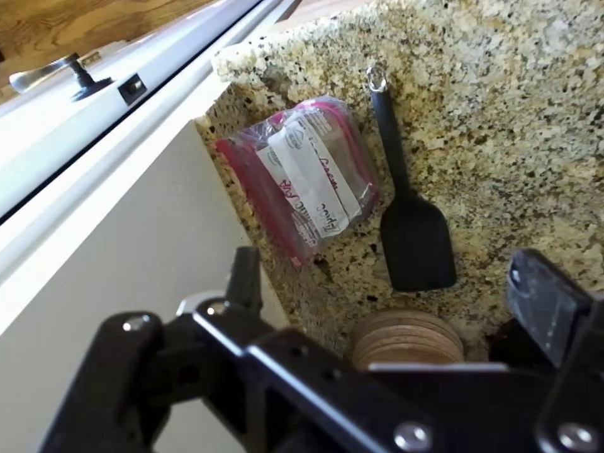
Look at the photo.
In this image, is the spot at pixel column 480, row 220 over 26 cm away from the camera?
yes
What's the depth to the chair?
I can't spot any chair.
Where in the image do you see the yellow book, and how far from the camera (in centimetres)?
There isn't a yellow book in this view.
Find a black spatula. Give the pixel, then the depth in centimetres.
column 418, row 245, 65.3 cm
